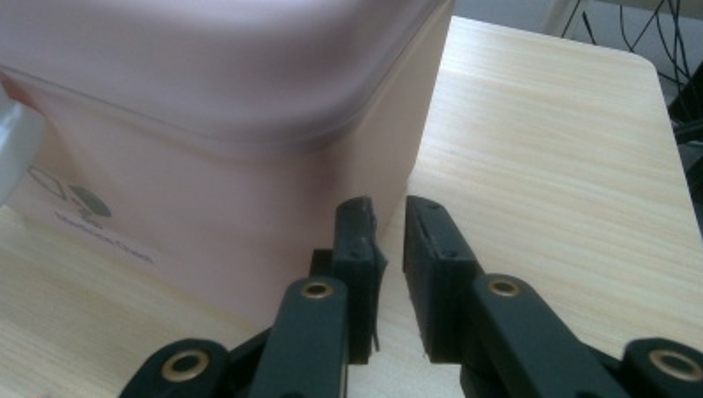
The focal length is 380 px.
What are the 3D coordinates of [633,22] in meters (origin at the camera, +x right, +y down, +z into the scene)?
(1.255, -0.789, 1.699)

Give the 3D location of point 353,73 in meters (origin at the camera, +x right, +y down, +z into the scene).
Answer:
(0.000, -0.028, 0.086)

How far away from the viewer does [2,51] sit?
0.308 feet

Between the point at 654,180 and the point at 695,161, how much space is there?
1.246m

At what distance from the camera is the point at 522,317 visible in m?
0.059

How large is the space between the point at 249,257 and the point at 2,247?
0.586ft

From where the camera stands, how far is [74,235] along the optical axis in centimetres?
20.2

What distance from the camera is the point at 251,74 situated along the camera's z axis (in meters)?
0.079

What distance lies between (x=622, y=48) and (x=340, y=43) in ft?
6.937

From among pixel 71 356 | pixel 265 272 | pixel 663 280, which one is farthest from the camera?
pixel 663 280

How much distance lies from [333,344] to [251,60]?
5.7cm

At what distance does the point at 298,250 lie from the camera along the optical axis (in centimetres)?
10.7

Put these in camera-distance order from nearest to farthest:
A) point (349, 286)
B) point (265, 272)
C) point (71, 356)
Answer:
point (349, 286)
point (265, 272)
point (71, 356)

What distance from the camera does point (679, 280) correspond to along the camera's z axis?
0.686 feet

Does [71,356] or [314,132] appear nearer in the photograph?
[314,132]

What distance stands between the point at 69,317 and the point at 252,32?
181 millimetres

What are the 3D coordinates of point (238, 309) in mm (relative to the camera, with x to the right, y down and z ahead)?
(-52, 50, 174)

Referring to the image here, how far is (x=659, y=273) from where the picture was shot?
0.211 m

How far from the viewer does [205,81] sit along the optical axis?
0.264 ft

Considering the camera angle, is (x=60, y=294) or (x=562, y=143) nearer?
(x=60, y=294)

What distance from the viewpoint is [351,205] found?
0.310 ft

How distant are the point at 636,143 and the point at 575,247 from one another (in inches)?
5.06

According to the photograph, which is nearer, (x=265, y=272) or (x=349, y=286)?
(x=349, y=286)
